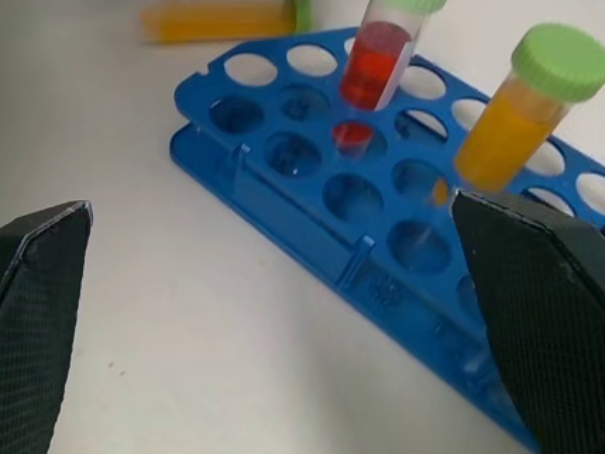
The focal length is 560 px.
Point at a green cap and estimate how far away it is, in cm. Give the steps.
Position in the image: (563, 62)
Endpoints: (524, 37), (599, 87)
Size in pixels = sqrt((599 - 524)^2 + (87 - 37)^2) = 90 px
Real size: about 3.3 cm
Distance = focal length * real size / size in pixels = 560 * 3.3 / 90 = 20.5 cm
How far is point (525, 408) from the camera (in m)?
0.078
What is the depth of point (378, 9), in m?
0.240
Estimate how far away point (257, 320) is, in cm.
25.5
